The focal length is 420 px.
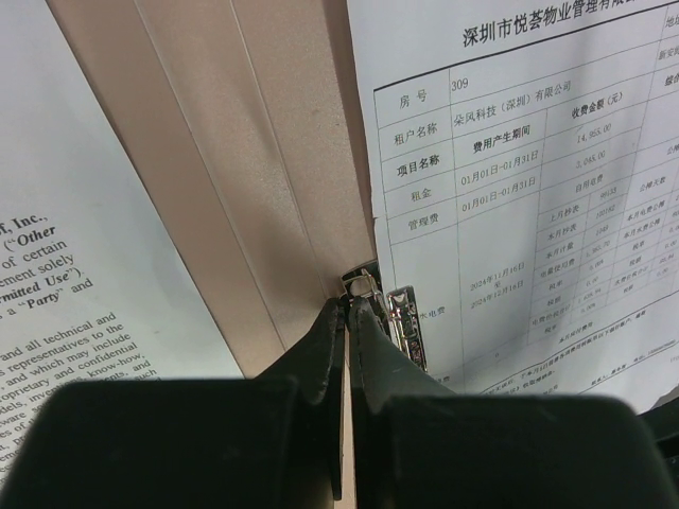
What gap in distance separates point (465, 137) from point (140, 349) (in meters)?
0.13

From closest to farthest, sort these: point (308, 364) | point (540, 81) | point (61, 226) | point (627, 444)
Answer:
1. point (627, 444)
2. point (308, 364)
3. point (61, 226)
4. point (540, 81)

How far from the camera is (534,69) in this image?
13.5cm

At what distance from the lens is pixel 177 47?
3.92 inches

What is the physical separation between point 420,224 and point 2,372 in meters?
0.14

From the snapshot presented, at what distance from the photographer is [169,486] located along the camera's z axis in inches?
1.15

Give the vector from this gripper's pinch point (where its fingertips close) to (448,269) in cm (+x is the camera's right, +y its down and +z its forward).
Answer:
(4.0, -1.3, 1.4)

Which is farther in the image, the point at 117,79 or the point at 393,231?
the point at 393,231

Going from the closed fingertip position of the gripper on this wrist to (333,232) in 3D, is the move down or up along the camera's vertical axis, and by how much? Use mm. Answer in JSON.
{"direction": "up", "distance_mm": 27}

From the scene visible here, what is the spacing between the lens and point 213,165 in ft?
0.38

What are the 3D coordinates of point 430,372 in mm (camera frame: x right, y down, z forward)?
(39, 53, 188)

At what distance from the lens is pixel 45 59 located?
92mm

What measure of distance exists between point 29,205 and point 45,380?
58 millimetres

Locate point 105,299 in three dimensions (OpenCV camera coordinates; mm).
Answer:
(-71, 13, 122)

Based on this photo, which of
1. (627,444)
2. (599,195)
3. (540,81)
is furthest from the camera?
(599,195)

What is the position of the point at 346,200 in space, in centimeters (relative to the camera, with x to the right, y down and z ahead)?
(0.0, -1.8, 13.4)

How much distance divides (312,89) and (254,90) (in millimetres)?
16

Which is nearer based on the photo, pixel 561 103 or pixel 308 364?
pixel 308 364

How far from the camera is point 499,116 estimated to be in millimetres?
139

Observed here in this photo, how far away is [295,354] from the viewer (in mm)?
94

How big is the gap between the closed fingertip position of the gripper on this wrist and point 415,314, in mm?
33

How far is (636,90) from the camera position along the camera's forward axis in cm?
15.4

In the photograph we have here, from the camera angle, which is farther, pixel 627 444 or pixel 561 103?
pixel 561 103

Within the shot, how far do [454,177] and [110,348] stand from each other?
126 mm

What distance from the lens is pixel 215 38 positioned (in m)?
0.10

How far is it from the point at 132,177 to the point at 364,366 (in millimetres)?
78

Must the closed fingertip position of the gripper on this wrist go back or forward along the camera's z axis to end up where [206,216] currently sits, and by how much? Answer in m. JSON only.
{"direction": "back", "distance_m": 0.028}
